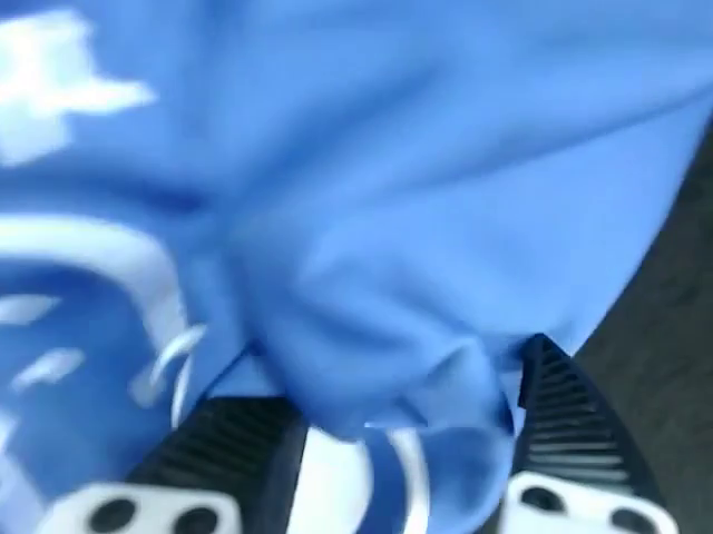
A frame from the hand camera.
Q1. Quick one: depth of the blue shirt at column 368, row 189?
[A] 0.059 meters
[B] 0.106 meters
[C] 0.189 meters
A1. B

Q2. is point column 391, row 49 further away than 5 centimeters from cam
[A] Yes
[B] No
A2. A

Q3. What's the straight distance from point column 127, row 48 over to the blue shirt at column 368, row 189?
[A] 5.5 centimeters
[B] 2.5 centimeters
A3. A

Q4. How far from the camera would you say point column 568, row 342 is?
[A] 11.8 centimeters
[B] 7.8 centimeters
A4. A

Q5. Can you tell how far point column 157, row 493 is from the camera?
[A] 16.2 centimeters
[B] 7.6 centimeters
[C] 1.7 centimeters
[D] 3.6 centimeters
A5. B

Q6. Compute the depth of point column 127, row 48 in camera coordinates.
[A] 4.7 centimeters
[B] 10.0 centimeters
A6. B

